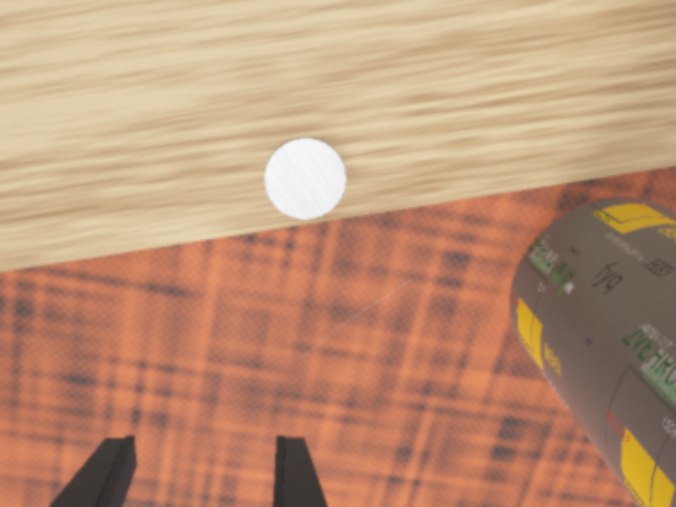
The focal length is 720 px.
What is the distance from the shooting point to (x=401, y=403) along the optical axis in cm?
21.1

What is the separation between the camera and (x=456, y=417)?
21.4cm

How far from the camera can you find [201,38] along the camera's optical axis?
17.3 cm

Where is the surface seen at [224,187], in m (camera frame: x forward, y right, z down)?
(0.185, -0.029, -0.017)

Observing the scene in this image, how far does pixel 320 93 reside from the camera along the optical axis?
17.9cm

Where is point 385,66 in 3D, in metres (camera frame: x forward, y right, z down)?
(0.179, 0.011, -0.045)

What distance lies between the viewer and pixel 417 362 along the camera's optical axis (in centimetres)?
20.7

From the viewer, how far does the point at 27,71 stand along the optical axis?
6.78 inches

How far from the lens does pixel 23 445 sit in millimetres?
205

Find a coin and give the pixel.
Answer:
(306,178)

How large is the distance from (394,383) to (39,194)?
109 millimetres

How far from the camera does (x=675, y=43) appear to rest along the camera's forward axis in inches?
7.20
